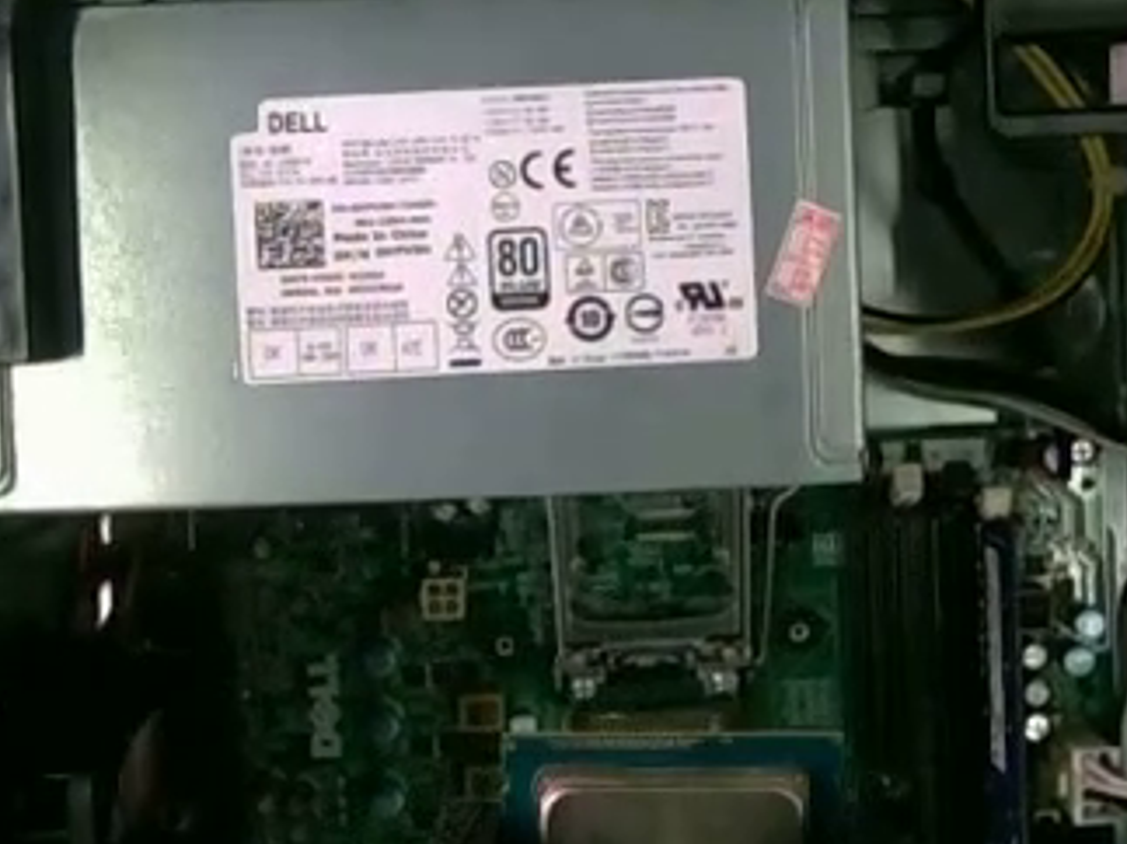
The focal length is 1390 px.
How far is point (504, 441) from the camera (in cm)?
20.9
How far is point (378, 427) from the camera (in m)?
0.209
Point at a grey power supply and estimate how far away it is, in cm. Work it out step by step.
Position in the image: (423, 249)
Endpoints: (81, 247), (841, 219)
Apparent size = sqrt((841 - 81)^2 + (247 - 219)^2) = 761 px
True size: about 11.4 cm
Depth = focal length * true size / apparent size = 1390 * 11.4 / 761 = 20.8 cm
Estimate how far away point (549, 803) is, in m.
0.148
